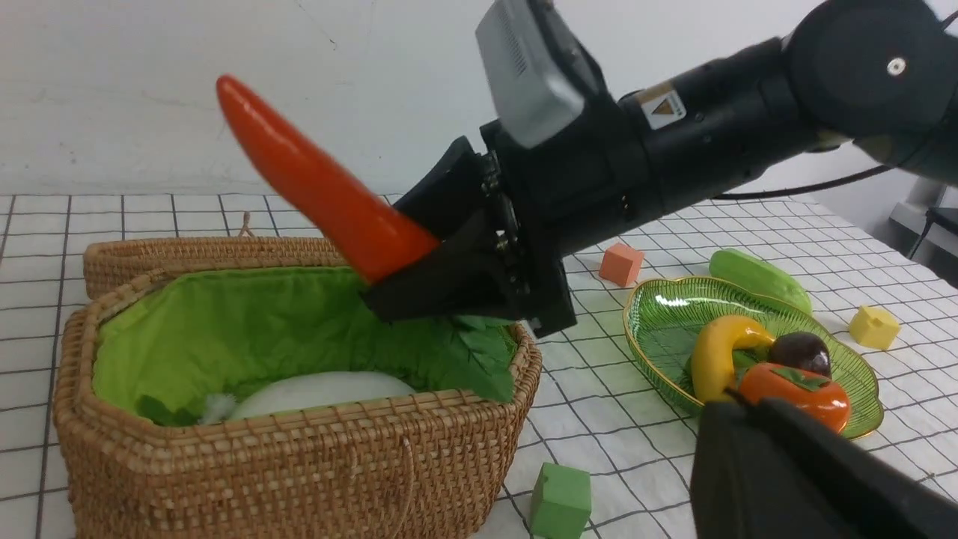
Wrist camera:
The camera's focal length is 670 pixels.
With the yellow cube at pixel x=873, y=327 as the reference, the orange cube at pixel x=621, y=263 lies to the left in the picture.
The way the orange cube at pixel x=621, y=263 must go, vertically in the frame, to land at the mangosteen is down.
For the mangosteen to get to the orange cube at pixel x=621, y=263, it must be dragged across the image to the left.
